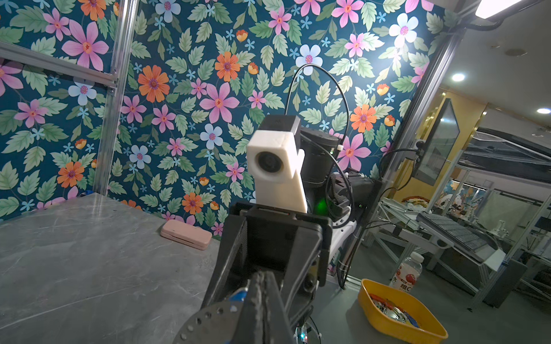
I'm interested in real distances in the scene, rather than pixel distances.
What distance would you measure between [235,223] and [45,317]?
464 mm

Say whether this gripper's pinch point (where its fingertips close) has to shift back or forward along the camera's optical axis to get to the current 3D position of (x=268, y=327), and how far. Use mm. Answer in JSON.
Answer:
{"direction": "back", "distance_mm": 31}

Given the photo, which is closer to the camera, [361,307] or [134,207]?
[361,307]

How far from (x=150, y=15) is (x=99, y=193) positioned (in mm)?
648

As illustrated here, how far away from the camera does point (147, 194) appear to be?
0.791 metres

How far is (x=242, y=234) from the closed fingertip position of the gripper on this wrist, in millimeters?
76

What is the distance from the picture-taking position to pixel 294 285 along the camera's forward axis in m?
0.131

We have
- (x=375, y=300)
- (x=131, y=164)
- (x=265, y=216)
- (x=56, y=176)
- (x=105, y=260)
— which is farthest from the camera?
(x=131, y=164)

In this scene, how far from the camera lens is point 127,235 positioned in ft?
1.961

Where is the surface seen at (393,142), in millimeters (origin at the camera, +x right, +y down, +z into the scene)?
(458, -106, 679)

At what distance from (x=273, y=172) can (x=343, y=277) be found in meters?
0.759

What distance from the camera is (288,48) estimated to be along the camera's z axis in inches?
25.15

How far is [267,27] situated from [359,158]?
0.524m

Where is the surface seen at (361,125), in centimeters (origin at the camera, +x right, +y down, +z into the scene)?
(34.1, -15.8, 67.8)

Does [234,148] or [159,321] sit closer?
[159,321]

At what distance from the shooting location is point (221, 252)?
15.2 cm

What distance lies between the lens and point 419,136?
75.4 centimetres

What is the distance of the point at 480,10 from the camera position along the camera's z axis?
19.49 inches

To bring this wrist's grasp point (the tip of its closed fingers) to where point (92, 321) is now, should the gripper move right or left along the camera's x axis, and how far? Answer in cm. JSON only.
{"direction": "left", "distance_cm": 33.1}

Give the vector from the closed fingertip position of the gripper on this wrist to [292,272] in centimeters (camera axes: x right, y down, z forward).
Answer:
(2.1, 1.4, 4.3)

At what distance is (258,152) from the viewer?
0.145m

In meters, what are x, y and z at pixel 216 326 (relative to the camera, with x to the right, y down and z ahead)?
(-0.027, 0.081, 0.110)

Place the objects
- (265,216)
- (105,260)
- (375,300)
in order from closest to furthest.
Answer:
(265,216) → (105,260) → (375,300)

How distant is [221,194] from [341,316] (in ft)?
1.841

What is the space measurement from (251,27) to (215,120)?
31.3 cm

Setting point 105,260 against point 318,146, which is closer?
point 318,146

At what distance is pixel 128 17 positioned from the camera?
64.3cm
